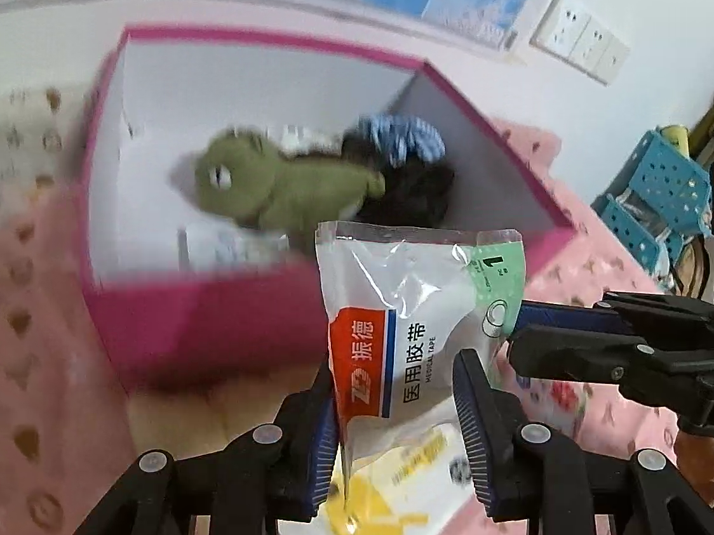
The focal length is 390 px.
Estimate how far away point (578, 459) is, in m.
0.066
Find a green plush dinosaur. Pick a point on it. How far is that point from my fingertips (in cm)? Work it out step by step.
Where the fingertips would meet: at (402, 362), depth ≈ 13.1 cm
Green plush dinosaur: at (248, 182), depth ≈ 23.7 cm
Ahead = object depth − fingertip depth = 23.7 − 13.1 = 10.6 cm
Right of the fingertips ≈ -10.0 cm
Down from the fingertips ≈ -8.6 cm
Straight-line distance = √(ahead² + right² + down²) = √(10.6² + (-10.0)² + (-8.6)²) = 16.9 cm
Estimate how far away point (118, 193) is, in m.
0.233
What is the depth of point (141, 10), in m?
0.214
